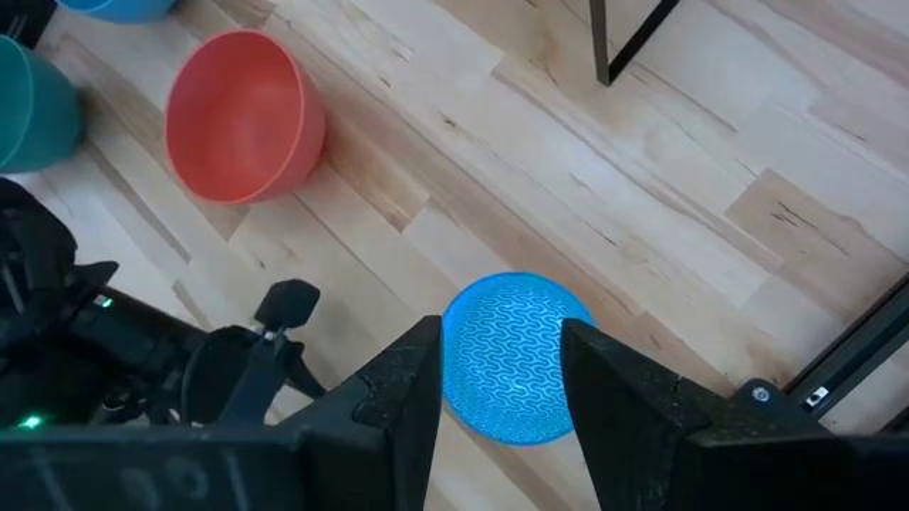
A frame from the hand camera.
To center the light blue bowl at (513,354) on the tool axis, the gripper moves 2.3 centimeters right and 12.7 centimeters down.
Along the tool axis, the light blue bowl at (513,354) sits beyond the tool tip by 19.0 centimeters.
